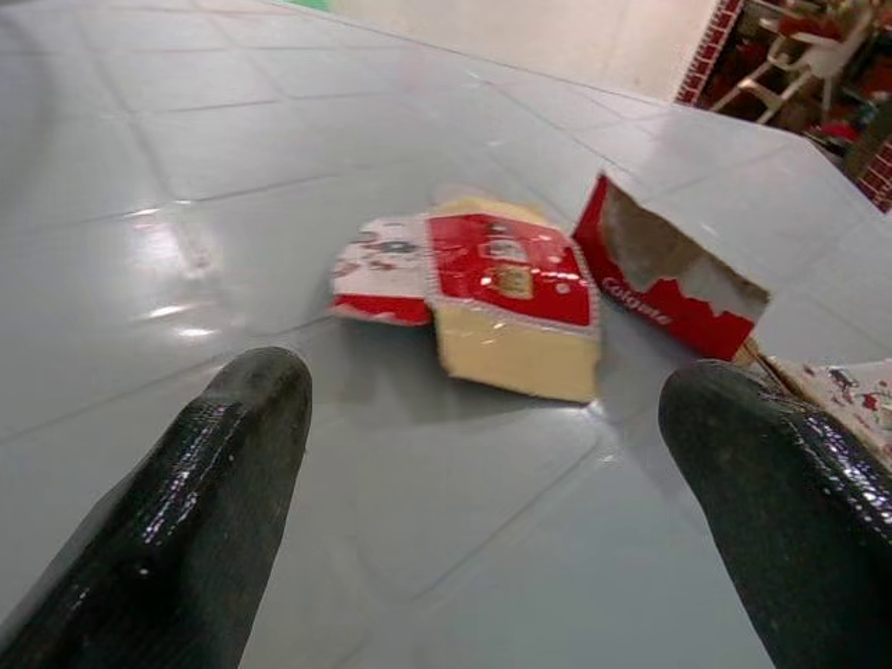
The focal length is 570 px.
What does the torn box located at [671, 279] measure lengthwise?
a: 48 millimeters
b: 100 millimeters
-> b
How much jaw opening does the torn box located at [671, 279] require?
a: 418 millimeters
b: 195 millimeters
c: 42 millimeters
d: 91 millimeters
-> c
